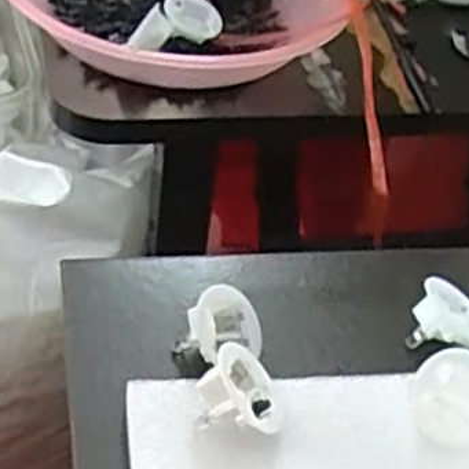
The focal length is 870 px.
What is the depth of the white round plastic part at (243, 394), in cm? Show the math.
Opposite edges: (238, 343), (238, 424)
True size ≈ 2.7 cm
Size in pixels = 424 - 343 = 81 px
Depth = focal length * true size / size in pixels = 870 * 2.7 / 81 = 29.0 cm
